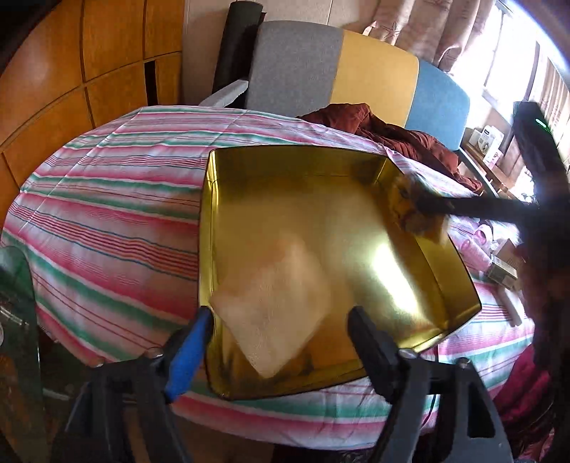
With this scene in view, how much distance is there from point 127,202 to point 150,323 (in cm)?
19.0

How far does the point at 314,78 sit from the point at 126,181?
888mm

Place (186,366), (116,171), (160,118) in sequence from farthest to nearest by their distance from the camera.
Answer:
(160,118), (116,171), (186,366)

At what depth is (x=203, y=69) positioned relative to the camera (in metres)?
0.919

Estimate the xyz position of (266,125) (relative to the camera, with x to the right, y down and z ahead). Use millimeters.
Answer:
(-29, -270, 424)

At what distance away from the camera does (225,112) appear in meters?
0.460

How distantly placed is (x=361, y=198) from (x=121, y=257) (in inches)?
13.11

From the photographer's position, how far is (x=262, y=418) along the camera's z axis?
0.459 ft

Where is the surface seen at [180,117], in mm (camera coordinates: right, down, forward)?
(-250, -332, 436)

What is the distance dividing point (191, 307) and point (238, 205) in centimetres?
13.9

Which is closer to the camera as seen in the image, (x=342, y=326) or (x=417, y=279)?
(x=342, y=326)

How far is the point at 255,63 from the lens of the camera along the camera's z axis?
0.720 m

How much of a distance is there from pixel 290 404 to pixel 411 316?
0.159 meters

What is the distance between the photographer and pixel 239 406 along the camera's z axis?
0.471 feet

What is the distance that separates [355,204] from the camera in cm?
29.9

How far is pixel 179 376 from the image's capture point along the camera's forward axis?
0.068 m

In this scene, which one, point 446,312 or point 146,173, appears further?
point 146,173

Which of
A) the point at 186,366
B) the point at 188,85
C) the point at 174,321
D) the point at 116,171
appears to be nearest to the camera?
the point at 186,366

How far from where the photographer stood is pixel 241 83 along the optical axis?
740 mm

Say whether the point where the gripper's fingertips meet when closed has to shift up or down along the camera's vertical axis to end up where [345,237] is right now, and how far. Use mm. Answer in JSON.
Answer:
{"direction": "up", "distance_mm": 49}

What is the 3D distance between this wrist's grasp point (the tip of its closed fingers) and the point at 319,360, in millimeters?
84

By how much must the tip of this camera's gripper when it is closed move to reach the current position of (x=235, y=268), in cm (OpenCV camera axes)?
(-4.5, -1.6, 8.7)

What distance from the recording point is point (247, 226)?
25.1cm

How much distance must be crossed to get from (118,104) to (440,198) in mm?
1081

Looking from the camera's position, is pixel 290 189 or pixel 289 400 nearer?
pixel 289 400

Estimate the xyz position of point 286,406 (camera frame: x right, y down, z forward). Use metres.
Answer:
(0.006, 0.130, 0.147)

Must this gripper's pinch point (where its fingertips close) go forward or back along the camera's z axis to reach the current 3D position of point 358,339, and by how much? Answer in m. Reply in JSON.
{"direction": "back", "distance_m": 0.037}
